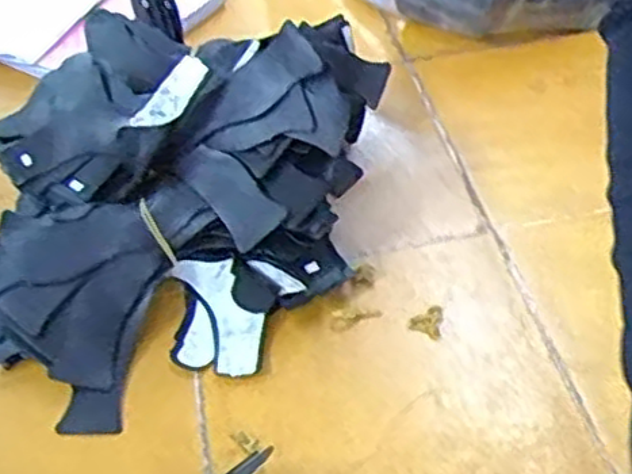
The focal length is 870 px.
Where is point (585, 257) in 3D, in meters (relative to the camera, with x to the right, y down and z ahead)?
(0.169, 0.013, 0.545)

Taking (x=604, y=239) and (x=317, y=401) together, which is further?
(x=604, y=239)

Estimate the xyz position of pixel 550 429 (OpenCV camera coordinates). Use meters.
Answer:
(0.126, 0.104, 0.470)

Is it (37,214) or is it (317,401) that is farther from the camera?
(37,214)

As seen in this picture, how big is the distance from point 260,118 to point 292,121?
0.066 ft

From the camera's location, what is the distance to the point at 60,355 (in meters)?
0.501

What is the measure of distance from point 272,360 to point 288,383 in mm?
18

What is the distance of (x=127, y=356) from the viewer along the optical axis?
511 mm

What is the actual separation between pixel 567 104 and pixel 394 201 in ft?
0.569

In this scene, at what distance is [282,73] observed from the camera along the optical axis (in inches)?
19.90

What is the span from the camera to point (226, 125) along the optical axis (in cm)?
52.4

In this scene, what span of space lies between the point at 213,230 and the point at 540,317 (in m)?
0.201

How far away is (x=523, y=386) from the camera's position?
0.489 meters

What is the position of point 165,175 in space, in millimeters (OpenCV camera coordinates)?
(-93, -38, 541)

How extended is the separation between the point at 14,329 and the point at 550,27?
47.4 cm

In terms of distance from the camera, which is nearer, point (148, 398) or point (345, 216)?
point (148, 398)

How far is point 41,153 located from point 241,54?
0.492 feet

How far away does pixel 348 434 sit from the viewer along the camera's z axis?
47.2 cm

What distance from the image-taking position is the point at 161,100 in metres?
0.523

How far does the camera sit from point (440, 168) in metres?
0.621

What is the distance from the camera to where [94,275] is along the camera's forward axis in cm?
51.2
